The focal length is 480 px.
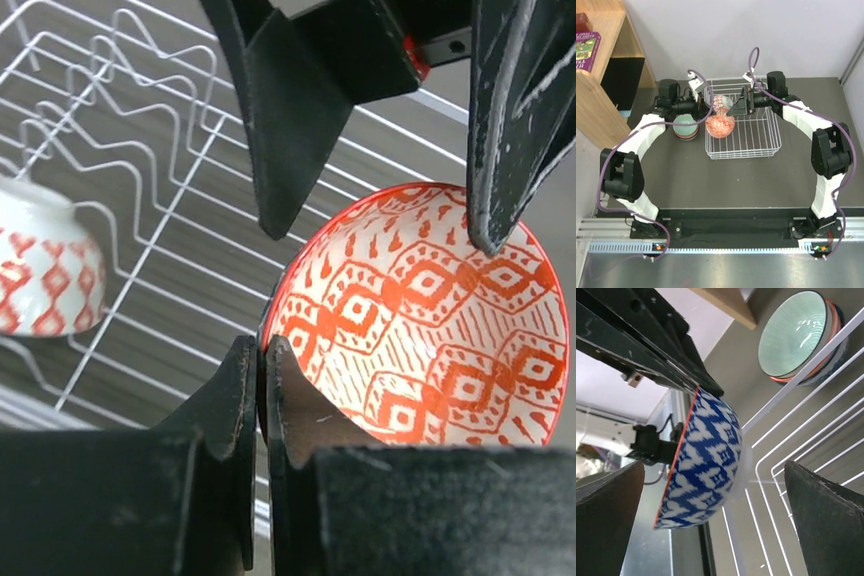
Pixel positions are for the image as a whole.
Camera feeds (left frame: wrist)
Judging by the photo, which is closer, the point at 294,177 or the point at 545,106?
the point at 545,106

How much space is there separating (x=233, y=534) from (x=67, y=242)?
0.739 feet

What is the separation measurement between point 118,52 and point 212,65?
84mm

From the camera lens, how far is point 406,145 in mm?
474

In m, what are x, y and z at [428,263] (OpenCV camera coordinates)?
(0.051, -0.009, 0.178)

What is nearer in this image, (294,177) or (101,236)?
(294,177)

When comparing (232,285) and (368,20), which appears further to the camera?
(232,285)

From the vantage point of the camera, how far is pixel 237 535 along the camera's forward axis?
0.07 m

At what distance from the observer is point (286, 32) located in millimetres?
201

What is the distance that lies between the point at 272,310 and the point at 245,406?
47 mm

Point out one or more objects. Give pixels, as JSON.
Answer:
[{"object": "white wire dish rack", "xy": [148, 150]}]

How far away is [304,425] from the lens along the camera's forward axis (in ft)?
0.26

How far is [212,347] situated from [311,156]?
0.578 feet

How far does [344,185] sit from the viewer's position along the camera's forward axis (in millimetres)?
432

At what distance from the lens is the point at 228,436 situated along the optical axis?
0.07 meters

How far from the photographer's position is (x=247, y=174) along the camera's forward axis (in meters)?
0.40

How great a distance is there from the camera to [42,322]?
236 millimetres

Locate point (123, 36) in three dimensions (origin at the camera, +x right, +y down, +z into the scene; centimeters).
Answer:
(-15.1, -23.2, 43.1)
